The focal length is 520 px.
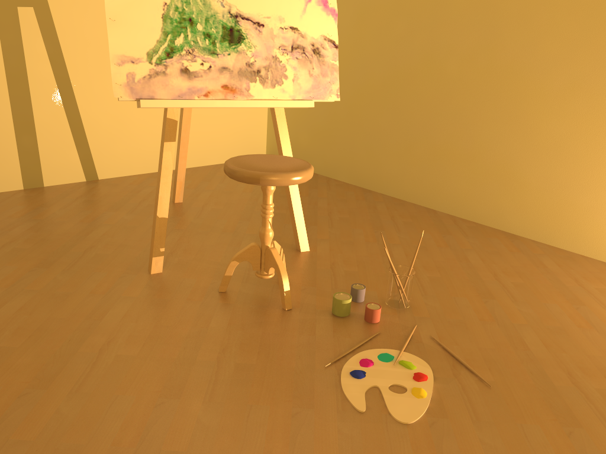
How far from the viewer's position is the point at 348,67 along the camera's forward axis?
3.79m

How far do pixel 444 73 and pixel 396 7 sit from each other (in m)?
0.57

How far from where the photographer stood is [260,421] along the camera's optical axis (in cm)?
146

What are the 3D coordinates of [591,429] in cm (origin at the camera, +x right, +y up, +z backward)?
(83, -58, -151)

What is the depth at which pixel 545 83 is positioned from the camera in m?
2.82

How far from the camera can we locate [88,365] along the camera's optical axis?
1650 millimetres

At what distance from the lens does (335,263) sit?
2.53 metres

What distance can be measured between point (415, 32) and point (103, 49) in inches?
79.7

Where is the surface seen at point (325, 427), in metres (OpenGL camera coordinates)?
(0.06, -0.55, -1.45)

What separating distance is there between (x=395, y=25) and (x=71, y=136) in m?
2.24

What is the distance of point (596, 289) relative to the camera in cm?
244

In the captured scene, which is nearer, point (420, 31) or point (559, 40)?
point (559, 40)

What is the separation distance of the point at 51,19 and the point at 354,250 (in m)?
2.31

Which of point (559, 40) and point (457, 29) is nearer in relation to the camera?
point (559, 40)

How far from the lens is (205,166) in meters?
4.22

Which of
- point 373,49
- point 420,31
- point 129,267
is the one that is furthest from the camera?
point 373,49

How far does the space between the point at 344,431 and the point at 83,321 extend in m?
1.04

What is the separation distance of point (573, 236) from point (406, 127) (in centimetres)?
124

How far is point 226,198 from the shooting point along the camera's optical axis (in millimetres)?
3422

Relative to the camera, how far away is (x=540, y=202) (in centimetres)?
296

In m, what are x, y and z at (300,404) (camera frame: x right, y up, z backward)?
(-0.01, -0.52, -1.54)

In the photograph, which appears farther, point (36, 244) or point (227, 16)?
point (36, 244)

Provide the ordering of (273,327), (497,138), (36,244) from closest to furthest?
(273,327), (36,244), (497,138)
